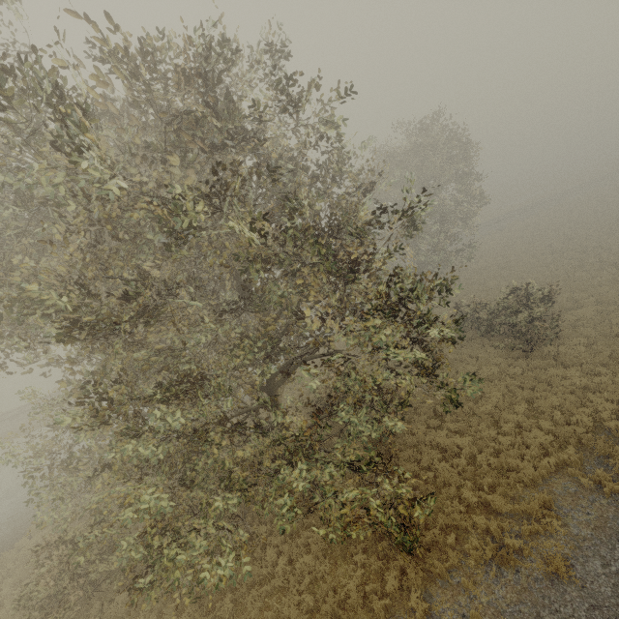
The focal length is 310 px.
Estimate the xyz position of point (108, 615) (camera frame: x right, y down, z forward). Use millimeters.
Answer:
(-6616, 10092, 10203)

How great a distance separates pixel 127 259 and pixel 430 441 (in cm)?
1339

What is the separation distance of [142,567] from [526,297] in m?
22.0

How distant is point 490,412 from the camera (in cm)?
1402

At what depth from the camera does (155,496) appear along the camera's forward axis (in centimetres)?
636

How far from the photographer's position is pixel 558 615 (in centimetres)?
770

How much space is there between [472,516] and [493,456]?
3.03m

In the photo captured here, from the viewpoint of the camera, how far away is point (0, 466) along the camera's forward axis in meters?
21.9

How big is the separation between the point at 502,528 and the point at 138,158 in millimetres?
14028

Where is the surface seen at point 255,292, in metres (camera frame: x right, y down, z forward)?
(-1.37, -0.43, 7.92)

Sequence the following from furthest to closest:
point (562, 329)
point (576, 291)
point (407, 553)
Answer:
point (576, 291)
point (562, 329)
point (407, 553)

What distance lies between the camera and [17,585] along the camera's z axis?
1276cm

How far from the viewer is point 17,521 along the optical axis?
640 inches

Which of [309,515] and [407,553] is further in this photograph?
[309,515]

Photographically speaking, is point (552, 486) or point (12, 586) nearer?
point (552, 486)

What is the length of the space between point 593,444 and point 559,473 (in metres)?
1.68

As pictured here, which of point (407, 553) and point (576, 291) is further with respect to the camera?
point (576, 291)

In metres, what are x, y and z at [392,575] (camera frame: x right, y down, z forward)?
(2.45, 7.90, 9.17)

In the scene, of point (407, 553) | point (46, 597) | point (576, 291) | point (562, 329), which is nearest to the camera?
point (407, 553)

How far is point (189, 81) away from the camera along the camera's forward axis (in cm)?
565
